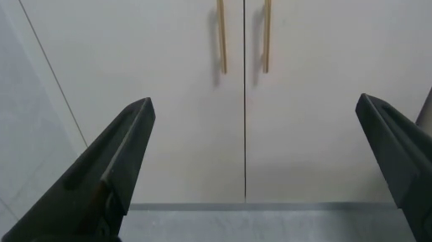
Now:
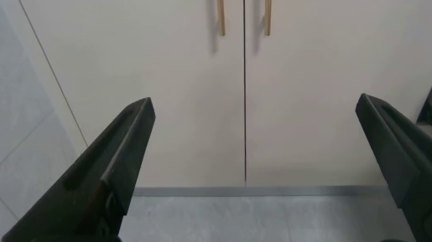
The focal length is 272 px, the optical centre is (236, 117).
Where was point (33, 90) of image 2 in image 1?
[46, 119]
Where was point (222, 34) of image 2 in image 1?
[224, 72]
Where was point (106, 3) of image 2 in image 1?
[115, 42]
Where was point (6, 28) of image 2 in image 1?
[22, 63]
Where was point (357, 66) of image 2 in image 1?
[350, 96]
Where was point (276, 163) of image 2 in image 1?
[274, 182]
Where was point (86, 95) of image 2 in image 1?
[95, 121]
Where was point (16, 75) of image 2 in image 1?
[31, 107]
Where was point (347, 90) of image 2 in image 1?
[341, 117]
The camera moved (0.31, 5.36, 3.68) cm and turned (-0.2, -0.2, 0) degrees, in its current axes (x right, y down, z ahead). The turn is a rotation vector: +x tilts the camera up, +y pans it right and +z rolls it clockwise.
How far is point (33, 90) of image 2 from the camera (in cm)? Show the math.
In image 1: (46, 119)
Lens distortion: small
Without the rotation = (46, 119) rotated by (0.2, 0.2, 0) degrees = (47, 118)
Disparity in y = 118 - 90 = 28 px
Pixels from centre = 118 - 117 = 1 px
Depth = (focal length · move down - pixels from centre · move ahead) / disparity = (272 · 5.36 - 1 · 3.68) / 28 = (1457.92 - 3.68) / 28 = 1454.24 / 28 = 51.9 cm
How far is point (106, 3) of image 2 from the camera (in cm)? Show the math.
In image 1: (115, 42)
Lens distortion: small
Without the rotation = (115, 42) rotated by (0.2, 0.2, 0) degrees = (116, 41)
Disparity in y = 41 - 3 = 38 px
Pixels from centre = 41 - 117 = -76 px
Depth = (focal length · move down - pixels from centre · move ahead) / disparity = (272 · 5.36 - (-76) · 3.68) / 38 = (1457.92 - (-279.68)) / 38 = 1737.6 / 38 = 45.7 cm
